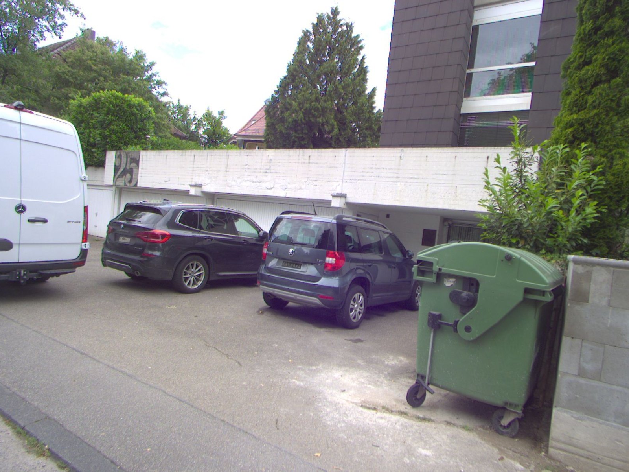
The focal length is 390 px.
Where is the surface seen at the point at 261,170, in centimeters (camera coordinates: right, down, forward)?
(-155, -184, 1148)

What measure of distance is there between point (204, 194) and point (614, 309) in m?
12.0

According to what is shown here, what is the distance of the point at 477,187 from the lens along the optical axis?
8201mm

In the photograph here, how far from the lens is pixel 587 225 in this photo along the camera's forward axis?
12.6 ft

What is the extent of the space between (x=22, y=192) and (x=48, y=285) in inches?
79.3

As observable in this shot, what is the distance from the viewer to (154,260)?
6.72 metres

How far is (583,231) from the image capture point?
3.95 meters

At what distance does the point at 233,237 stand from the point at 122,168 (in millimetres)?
9482

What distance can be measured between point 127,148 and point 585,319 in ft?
55.3

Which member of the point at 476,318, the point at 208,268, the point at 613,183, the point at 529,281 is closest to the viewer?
the point at 529,281

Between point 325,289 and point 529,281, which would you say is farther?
point 325,289

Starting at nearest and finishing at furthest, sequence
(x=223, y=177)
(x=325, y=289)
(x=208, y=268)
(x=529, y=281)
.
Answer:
(x=529, y=281) < (x=325, y=289) < (x=208, y=268) < (x=223, y=177)

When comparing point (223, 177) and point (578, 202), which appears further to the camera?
point (223, 177)

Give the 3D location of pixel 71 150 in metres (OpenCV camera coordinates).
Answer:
(-3.66, -1.23, 6.02)

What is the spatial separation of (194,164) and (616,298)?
12.4 metres

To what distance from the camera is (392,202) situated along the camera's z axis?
30.2 feet

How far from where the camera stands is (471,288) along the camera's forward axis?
2996mm

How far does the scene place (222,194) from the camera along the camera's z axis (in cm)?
1291

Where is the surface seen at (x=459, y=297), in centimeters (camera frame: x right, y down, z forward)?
(116, 48, 306)

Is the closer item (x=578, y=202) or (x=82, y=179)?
(x=578, y=202)

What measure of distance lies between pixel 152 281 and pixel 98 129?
1098 cm

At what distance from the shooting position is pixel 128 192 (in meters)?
16.0

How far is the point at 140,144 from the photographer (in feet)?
54.5
